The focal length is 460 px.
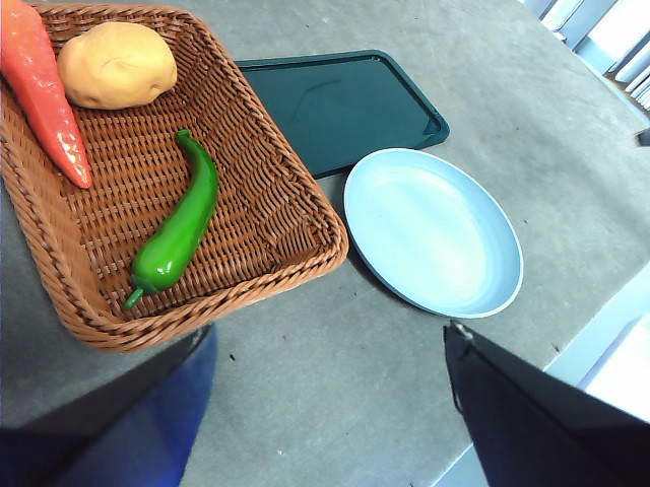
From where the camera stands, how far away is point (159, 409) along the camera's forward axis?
9.5 centimetres

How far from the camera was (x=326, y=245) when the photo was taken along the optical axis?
34.7cm

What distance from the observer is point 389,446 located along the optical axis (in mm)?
339

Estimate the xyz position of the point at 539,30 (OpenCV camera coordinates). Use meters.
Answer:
(0.406, -0.419, 0.909)

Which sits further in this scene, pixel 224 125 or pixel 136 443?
pixel 224 125

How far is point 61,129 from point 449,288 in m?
0.347

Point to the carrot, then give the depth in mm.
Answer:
[41,96], 325 mm

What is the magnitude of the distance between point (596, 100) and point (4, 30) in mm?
875

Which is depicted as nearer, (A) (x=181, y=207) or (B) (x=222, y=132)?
(A) (x=181, y=207)

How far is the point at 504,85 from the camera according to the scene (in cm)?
72.6

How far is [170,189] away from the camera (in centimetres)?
37.6

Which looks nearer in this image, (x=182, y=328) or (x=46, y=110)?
(x=182, y=328)

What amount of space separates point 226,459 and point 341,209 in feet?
0.796

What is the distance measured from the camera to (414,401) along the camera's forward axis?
14.44 inches

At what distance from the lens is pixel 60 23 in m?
0.370

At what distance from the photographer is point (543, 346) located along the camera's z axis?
0.453m

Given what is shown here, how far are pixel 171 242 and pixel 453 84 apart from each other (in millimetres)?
508

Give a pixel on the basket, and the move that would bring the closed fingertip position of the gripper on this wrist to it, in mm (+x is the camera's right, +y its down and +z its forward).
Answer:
[273, 203], offset (-49, -61, 248)

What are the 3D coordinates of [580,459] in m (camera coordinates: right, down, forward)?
(0.039, 0.034, 0.074)
